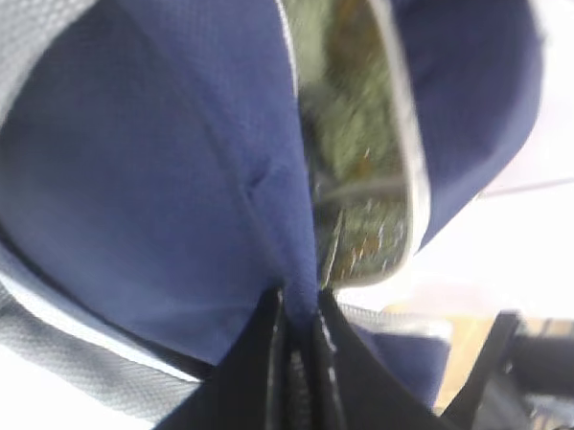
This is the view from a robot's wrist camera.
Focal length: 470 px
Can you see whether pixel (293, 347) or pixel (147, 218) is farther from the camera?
Pixel (147, 218)
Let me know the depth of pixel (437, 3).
20.4 cm
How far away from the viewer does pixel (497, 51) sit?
19.9 cm
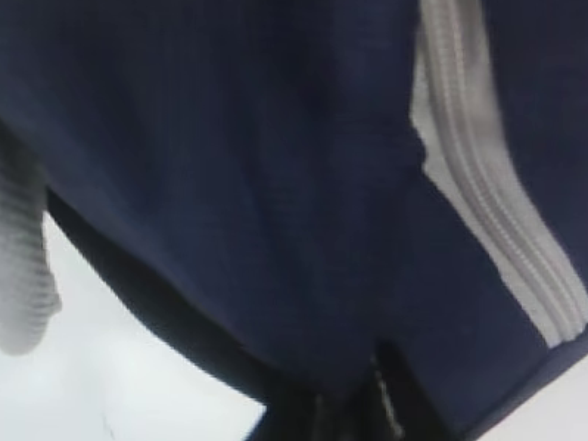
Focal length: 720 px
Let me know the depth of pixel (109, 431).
32.3 cm
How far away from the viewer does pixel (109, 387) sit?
32.6 cm
